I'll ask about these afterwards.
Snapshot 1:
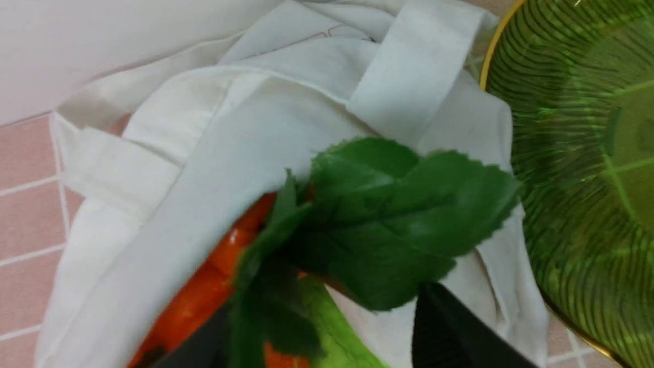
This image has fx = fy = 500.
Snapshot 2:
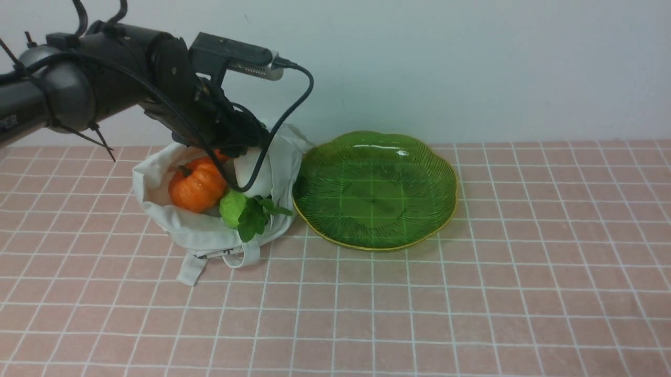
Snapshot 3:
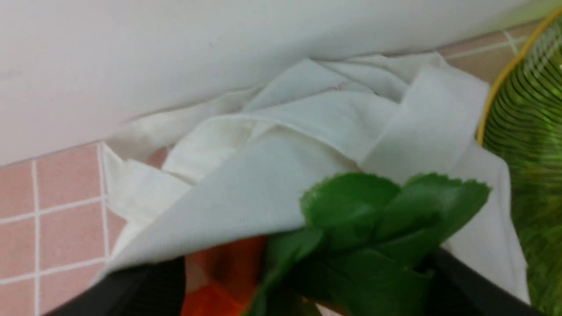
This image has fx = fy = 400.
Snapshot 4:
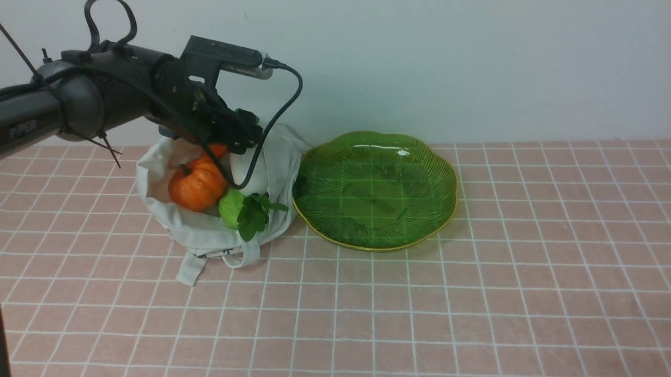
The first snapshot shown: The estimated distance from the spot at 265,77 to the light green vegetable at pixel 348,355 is 4 inches.
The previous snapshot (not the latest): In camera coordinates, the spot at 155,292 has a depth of 4 inches.
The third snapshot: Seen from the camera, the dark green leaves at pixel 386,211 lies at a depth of 3 inches.
